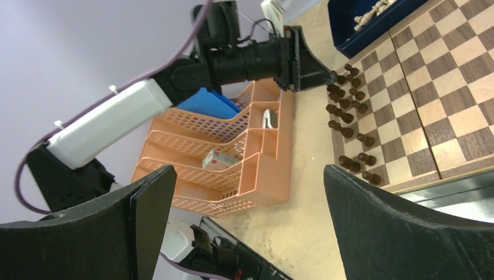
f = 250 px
The dark brown pawn seen at (369, 160) is located 27.2 centimeters from the end effector's fingertips.
